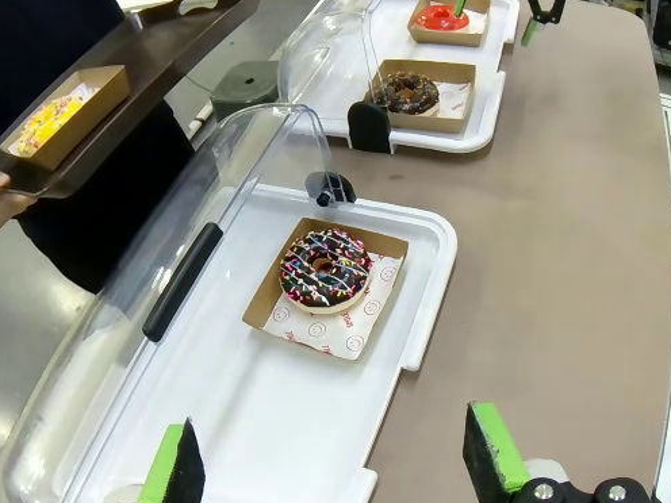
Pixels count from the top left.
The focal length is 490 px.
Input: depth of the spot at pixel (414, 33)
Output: 75.7 centimeters.
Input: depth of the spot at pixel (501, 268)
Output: 50.6 centimeters.
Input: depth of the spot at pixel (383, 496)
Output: 39.3 centimeters.
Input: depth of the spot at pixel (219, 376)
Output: 48.1 centimeters.
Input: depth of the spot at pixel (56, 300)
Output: 178.3 centimeters.
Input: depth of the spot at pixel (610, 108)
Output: 61.9 centimeters.
